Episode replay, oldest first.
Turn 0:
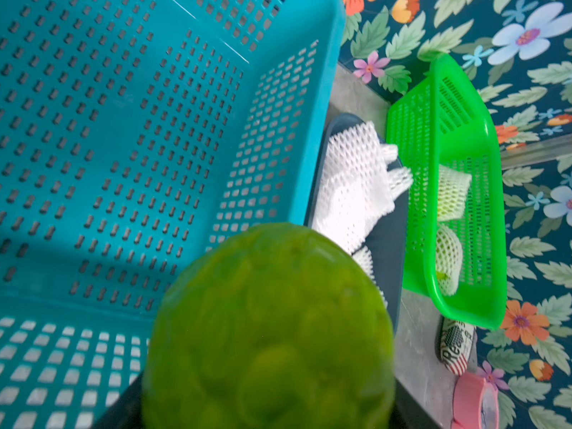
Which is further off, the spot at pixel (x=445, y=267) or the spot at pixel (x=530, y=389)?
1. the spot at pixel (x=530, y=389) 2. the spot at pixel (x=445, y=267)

1

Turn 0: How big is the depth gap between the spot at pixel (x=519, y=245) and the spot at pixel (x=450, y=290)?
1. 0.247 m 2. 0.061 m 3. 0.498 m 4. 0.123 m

1

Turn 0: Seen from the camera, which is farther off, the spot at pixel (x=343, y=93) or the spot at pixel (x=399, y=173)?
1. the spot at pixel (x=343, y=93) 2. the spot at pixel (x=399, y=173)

1

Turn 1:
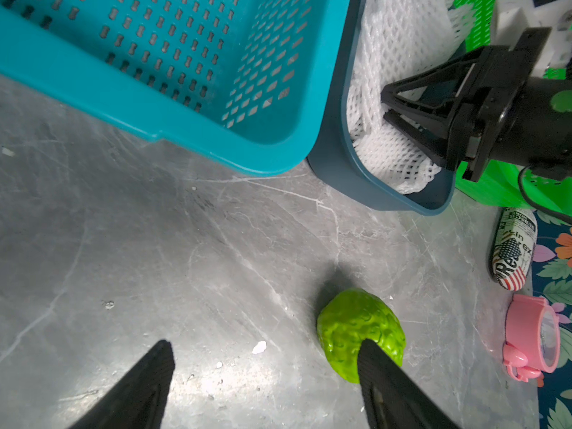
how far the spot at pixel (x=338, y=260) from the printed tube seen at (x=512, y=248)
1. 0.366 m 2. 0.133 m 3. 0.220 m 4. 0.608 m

1

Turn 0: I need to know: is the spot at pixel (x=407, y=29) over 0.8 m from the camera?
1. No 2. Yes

1

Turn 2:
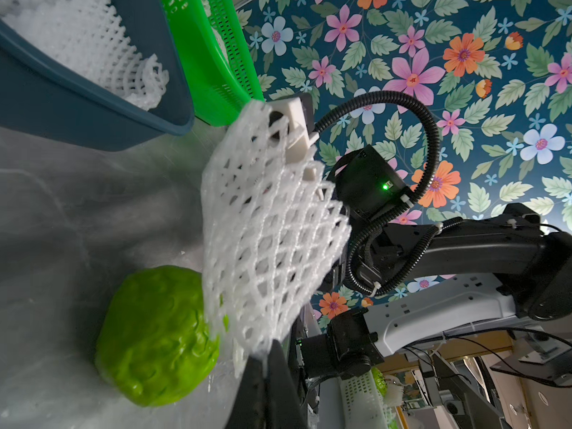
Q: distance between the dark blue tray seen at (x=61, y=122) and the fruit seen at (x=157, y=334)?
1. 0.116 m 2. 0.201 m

1

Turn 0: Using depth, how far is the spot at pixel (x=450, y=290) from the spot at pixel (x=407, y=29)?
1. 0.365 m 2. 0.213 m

1

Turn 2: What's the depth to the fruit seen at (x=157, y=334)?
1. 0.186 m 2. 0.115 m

2

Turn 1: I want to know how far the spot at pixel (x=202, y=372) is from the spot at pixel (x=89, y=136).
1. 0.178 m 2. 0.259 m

1

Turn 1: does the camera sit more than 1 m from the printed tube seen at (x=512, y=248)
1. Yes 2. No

2

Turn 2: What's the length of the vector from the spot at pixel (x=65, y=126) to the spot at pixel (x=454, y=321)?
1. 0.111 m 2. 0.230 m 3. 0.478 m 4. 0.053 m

3

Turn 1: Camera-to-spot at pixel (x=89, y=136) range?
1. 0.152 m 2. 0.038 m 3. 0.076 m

1

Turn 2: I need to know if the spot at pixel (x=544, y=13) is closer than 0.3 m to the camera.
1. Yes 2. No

2

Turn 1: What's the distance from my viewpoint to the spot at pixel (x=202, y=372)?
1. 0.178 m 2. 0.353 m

1

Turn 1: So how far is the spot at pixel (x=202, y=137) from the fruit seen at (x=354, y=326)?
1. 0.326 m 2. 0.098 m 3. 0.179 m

3

